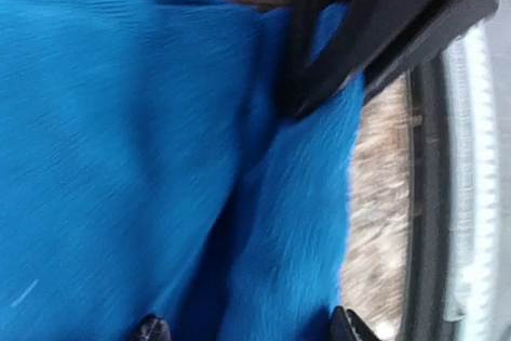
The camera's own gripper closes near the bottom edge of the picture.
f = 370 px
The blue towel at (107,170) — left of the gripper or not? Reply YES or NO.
YES

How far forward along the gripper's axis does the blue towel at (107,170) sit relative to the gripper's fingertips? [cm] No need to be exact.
Close to 2 centimeters.

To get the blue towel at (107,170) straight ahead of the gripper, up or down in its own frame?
Move up.

